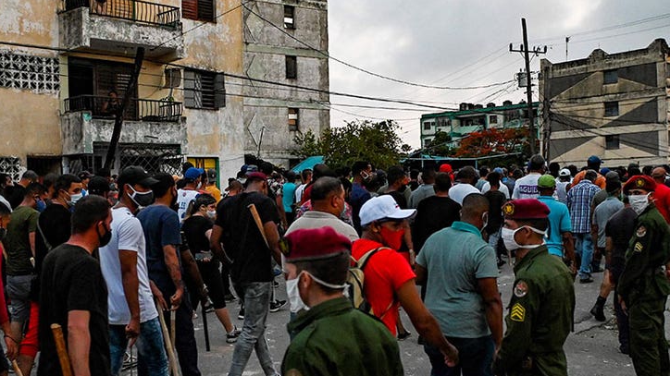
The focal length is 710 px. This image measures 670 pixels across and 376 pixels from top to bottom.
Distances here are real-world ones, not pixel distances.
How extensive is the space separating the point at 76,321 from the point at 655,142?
59.5 meters

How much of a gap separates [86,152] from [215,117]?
6.47 m

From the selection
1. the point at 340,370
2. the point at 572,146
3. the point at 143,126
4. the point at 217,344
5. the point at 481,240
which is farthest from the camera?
the point at 572,146

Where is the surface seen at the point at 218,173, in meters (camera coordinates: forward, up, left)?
(28.09, 0.59, 4.65)

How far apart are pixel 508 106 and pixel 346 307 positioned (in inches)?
2727

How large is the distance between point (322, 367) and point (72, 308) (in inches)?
74.0

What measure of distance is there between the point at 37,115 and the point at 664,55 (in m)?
48.8

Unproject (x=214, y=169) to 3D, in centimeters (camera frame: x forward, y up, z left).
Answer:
(2786, 73, 480)

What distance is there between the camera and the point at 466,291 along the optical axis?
15.2 ft

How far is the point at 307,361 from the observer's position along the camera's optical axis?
2482 millimetres

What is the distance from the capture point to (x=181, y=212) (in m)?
10.4

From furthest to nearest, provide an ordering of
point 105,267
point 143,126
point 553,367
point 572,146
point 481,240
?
point 572,146
point 143,126
point 105,267
point 481,240
point 553,367

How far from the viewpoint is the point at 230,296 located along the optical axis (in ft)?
37.9

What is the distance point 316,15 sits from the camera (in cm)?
3653

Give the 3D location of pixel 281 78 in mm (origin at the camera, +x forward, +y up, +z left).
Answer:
(34729, 5357, 2624)

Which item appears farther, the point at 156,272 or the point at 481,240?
the point at 156,272

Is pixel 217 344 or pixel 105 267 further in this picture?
pixel 217 344

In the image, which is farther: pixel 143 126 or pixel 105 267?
pixel 143 126

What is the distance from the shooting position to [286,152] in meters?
34.5

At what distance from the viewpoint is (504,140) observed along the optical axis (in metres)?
59.9

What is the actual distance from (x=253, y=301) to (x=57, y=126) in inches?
746

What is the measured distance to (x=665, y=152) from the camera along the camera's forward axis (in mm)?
57109

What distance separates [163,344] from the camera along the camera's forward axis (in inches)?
213
